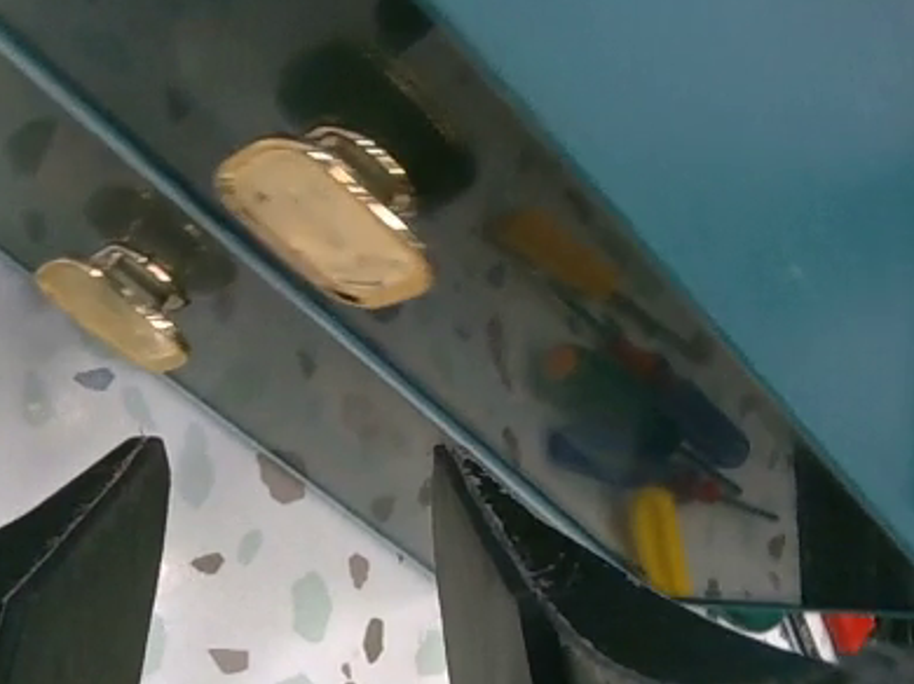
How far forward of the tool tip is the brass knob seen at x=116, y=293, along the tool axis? 2.3 inches
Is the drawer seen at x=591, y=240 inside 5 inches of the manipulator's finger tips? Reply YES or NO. YES
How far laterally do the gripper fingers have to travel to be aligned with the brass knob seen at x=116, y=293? 1.7 inches left
